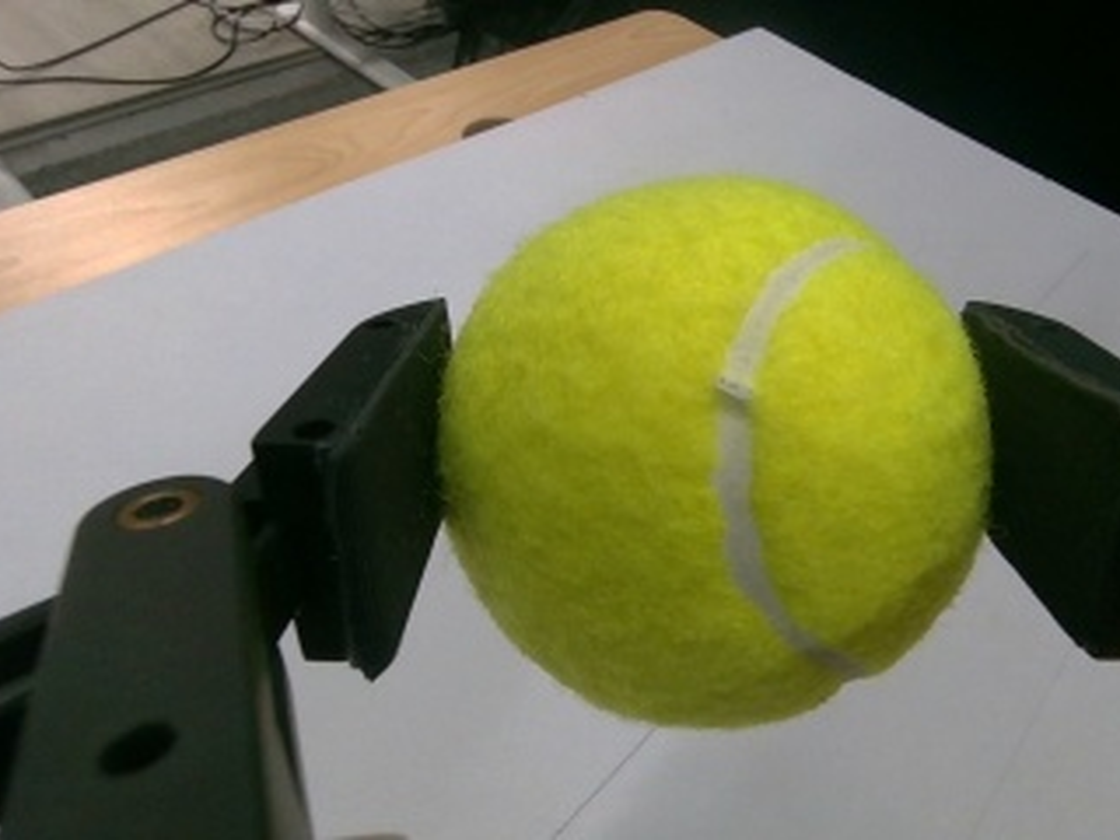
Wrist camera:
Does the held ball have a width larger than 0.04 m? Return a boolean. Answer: True
